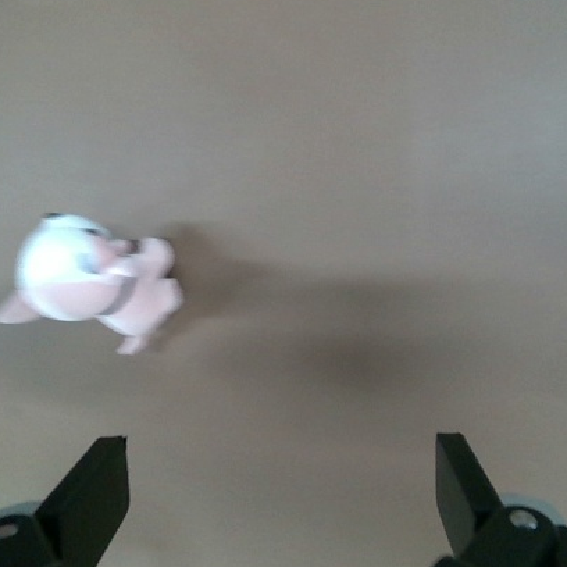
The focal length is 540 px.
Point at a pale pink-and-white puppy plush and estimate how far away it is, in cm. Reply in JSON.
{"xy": [92, 281], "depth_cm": 54.3}
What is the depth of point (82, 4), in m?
0.691
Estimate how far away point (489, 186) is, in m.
0.566
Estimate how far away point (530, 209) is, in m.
0.556
